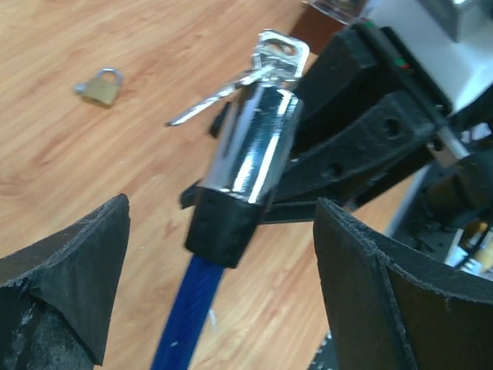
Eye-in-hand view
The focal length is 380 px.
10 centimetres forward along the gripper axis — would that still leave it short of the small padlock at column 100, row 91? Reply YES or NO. YES
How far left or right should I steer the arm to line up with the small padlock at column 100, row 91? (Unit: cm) left by 15.2
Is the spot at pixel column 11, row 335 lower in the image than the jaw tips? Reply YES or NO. YES
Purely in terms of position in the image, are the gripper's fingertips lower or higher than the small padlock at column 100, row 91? lower
